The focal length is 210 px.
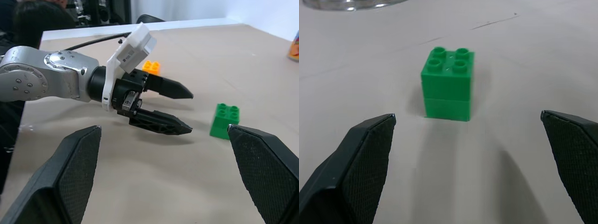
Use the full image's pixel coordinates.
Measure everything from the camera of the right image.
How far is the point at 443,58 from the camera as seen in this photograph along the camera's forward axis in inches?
5.64

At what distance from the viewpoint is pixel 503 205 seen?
0.348 ft

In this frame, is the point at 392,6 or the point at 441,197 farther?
the point at 392,6

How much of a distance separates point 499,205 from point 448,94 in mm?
71

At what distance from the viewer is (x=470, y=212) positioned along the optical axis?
0.10 metres

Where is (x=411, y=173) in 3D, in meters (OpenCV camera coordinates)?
(-0.021, 0.035, 0.119)

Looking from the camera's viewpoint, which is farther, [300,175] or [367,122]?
[300,175]

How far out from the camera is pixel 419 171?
0.12m

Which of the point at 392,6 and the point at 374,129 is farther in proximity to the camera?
the point at 392,6

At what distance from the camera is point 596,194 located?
64 mm

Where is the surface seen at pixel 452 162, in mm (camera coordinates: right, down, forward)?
(2, 30, 126)

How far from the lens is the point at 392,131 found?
0.318 feet

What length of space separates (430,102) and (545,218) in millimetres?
92

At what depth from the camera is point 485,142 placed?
0.448ft

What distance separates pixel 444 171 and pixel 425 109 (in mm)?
47

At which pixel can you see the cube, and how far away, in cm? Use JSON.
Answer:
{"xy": [448, 83], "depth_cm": 13.2}

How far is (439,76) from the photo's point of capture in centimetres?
13.0

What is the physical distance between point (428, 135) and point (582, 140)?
9.3cm
